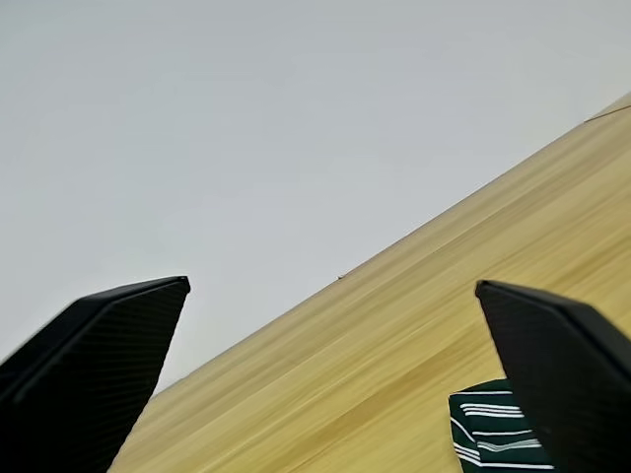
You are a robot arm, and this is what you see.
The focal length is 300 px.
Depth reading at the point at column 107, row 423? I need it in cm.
6.2 centimetres
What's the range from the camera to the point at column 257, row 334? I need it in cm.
74.6 centimetres
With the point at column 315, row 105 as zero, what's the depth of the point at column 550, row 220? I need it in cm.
-19.4 centimetres
